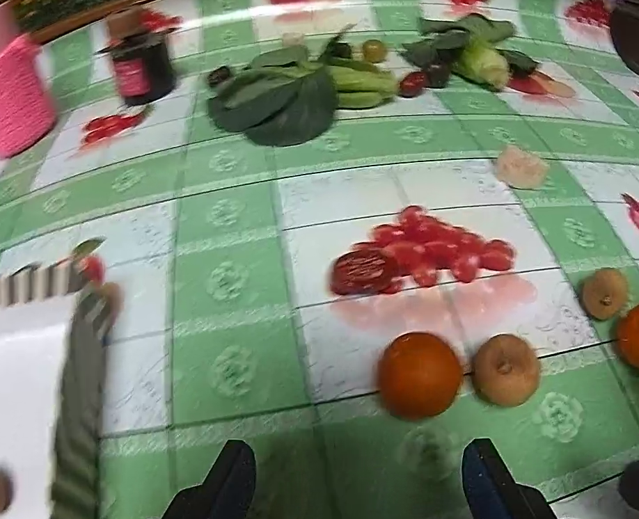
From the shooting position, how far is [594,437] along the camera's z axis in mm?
136

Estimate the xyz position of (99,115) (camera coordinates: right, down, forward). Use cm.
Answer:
(-20.6, -14.3, 35.2)

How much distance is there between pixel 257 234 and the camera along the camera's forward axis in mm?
220

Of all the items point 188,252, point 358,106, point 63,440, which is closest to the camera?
point 63,440

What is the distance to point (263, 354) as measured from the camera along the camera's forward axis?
17.3 centimetres

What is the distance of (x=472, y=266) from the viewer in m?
0.199

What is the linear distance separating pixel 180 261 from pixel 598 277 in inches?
8.04

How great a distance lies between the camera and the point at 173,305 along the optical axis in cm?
19.3

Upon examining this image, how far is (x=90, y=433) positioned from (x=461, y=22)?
428mm

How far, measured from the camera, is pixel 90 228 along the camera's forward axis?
237 mm

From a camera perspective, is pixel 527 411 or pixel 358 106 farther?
pixel 358 106

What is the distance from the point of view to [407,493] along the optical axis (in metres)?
0.131

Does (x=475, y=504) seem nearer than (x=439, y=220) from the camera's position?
Yes

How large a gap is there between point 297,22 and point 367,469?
0.460 meters

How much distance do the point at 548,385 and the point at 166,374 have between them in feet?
0.530

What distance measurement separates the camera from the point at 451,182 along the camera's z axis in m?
0.242

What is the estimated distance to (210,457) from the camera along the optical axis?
0.144 meters

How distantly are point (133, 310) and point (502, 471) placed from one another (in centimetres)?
17.3

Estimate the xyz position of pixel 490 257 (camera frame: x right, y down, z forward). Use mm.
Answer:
(84, -3, 202)

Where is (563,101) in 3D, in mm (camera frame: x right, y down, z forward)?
(218, -158, 335)

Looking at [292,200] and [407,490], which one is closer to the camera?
[407,490]

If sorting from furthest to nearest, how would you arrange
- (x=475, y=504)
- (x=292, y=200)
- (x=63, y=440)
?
1. (x=292, y=200)
2. (x=63, y=440)
3. (x=475, y=504)

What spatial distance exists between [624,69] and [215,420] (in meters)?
0.619
